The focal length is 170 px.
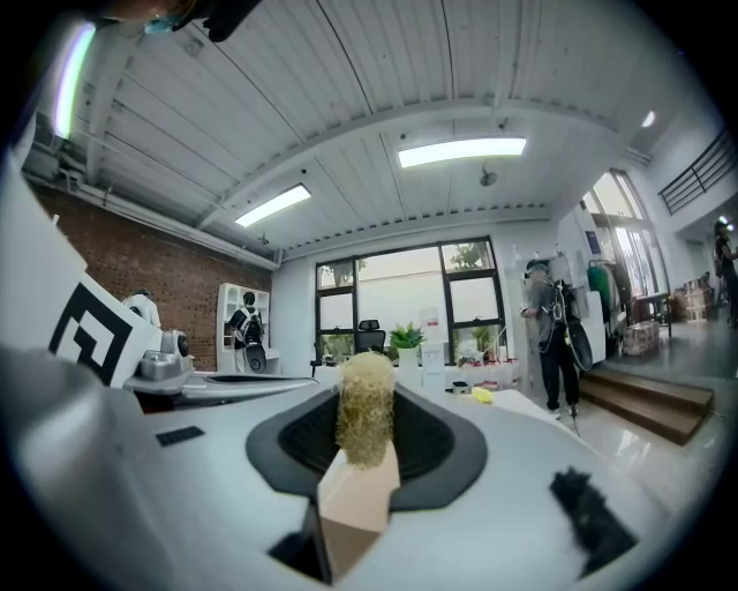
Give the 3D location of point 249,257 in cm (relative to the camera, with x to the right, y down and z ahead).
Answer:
(-244.5, -79.9, 299.6)

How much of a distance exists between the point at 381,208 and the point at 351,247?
108.2 centimetres

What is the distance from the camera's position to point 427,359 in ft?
7.45

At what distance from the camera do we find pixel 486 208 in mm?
2467

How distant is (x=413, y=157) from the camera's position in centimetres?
127.7

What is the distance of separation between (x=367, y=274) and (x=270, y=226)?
201.9 cm

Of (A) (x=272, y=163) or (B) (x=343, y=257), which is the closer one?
(A) (x=272, y=163)

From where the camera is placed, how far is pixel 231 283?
9.221 feet

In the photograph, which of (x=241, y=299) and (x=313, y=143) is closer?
(x=313, y=143)

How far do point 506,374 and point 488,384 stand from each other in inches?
11.92

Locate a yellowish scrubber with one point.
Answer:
(366,405)

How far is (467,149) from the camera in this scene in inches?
44.55

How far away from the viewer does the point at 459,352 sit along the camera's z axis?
255.5 cm

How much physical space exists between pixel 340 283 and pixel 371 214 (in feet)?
4.99

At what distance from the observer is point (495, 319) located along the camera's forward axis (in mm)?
2559

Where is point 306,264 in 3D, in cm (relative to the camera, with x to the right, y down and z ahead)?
(-144.0, -72.0, 359.6)

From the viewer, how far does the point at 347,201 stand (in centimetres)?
235.7
